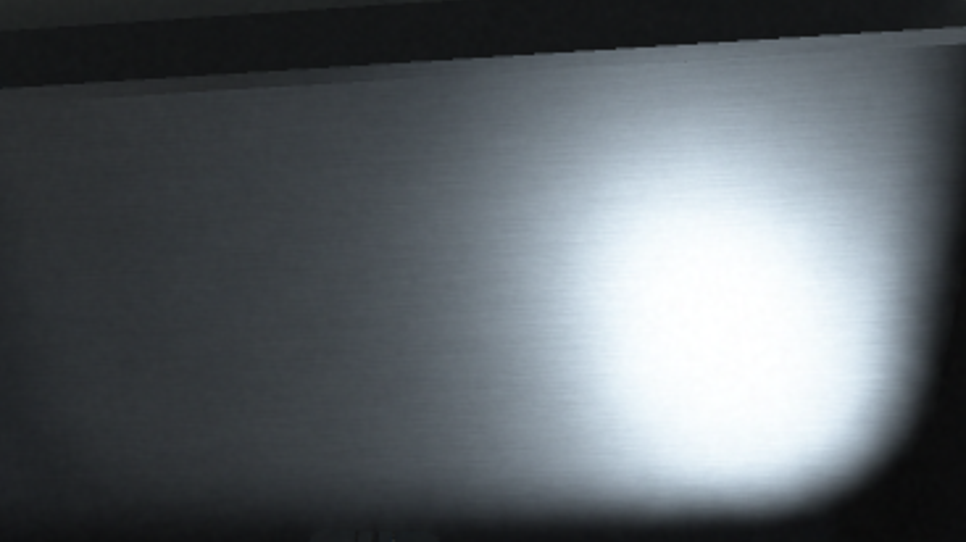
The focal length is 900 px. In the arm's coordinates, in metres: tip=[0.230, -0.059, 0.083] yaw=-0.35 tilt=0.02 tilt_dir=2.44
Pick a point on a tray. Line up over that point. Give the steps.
Tray: pixel (435, 330)
Going straight down, the gripper lands at: (418, 260)
Gap right in the picture ≈ 0.005 m
Gap up in the picture ≈ -0.019 m
Picture right, in the arm's axes = (cos(yaw), sin(yaw)) = (cos(-0.35), sin(-0.35)) = (0.939, -0.343)
Picture up, in the arm's axes = (-sin(yaw), cos(yaw)) = (0.343, 0.939)
Move = gap right × picture right + gap up × picture up = 0.005 × (0.939, -0.343) + (-0.019) × (0.343, 0.939) = (-0.002, -0.020) m
New position = tip + move = (0.230, -0.059) + (-0.002, -0.020) = (0.228, -0.079) m
Distance to move = √((-0.002)² + (-0.020)²) = 0.02010 m
Lined up to begin with (within 0.02 m)? 0.02010 ≥ 0.02, so no
